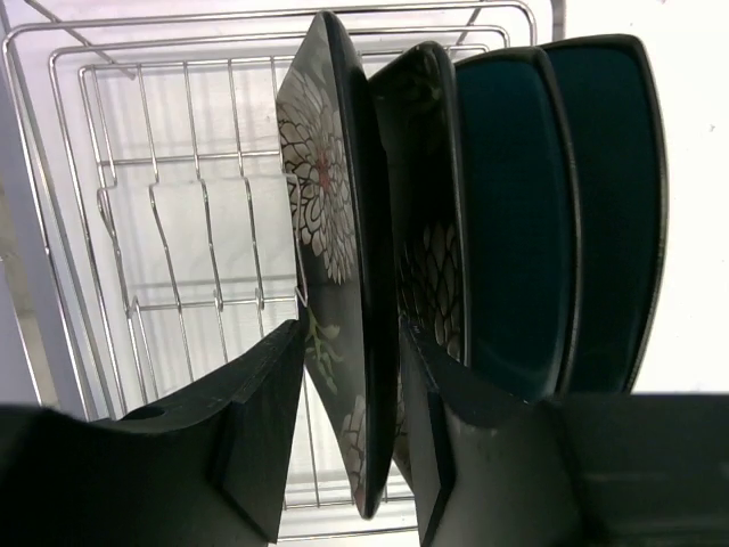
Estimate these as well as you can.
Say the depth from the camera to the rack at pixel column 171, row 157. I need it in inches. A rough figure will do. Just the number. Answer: 13
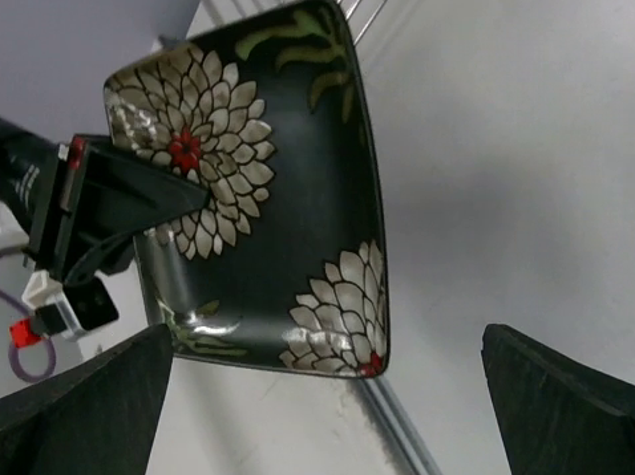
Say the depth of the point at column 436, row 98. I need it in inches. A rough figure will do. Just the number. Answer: 17
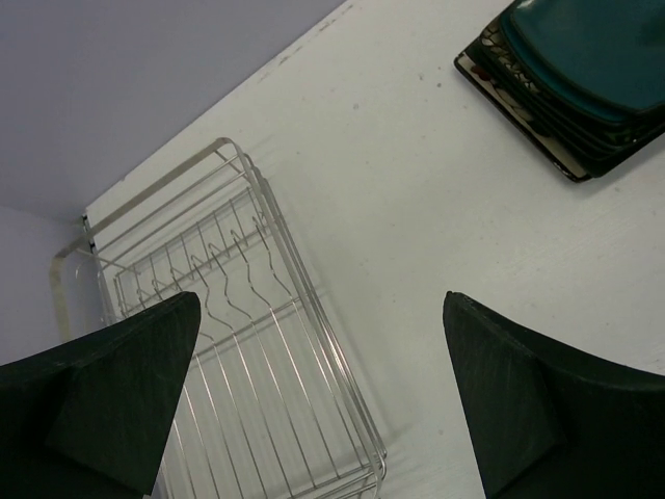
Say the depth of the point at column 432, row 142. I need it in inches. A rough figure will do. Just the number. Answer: 19
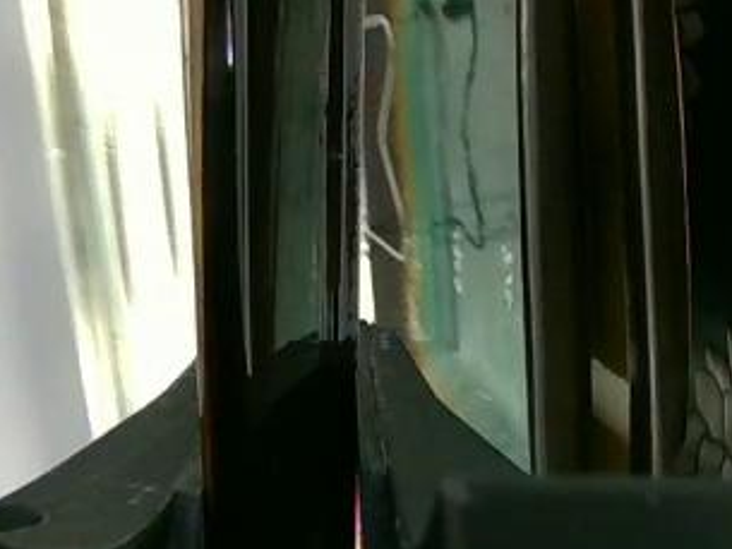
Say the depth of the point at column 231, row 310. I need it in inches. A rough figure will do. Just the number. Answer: 3
